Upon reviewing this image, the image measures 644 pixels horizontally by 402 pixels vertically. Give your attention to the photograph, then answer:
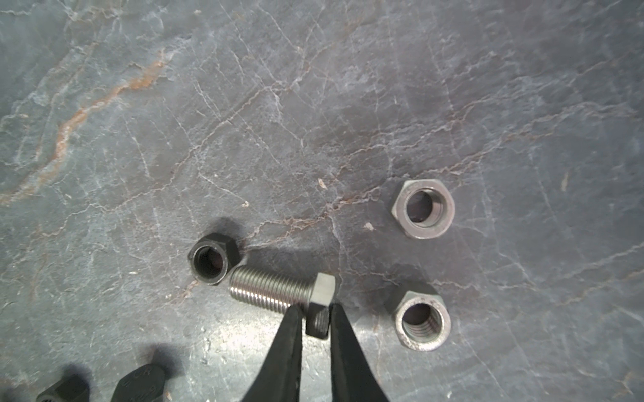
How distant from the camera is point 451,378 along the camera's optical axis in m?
0.108

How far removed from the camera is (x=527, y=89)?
98 millimetres

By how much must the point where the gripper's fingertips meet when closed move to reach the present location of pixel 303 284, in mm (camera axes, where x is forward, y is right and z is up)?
(8, -5, 11)

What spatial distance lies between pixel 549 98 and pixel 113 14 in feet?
0.712

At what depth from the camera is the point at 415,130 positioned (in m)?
0.105

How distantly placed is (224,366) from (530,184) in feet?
0.569

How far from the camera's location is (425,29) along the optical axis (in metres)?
0.102

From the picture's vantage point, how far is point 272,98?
11.2 centimetres

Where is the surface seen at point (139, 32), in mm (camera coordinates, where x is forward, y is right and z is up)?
(119, -94, 79)

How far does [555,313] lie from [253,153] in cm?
15.7

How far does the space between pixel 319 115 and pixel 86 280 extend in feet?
0.524

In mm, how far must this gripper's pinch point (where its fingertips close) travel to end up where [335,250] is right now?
31

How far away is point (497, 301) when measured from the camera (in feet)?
0.342

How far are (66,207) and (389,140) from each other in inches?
7.21

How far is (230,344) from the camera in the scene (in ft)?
0.398

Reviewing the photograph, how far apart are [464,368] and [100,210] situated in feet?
0.673

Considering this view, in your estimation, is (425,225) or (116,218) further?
(116,218)

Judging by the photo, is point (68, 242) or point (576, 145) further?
point (68, 242)

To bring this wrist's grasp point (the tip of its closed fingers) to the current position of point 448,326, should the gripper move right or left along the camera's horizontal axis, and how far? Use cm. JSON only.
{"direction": "right", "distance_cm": 5.7}

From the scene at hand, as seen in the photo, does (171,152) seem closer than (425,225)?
No

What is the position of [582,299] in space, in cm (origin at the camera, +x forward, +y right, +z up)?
(10.0, 11.8, -4.5)

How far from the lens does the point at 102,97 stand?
12.3 centimetres

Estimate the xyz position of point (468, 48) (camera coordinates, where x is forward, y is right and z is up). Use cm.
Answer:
(10.0, 6.8, 6.0)

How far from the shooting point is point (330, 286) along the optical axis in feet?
0.322

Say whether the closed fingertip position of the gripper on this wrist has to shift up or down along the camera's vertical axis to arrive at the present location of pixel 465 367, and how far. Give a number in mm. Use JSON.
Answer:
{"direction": "down", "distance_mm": 28}
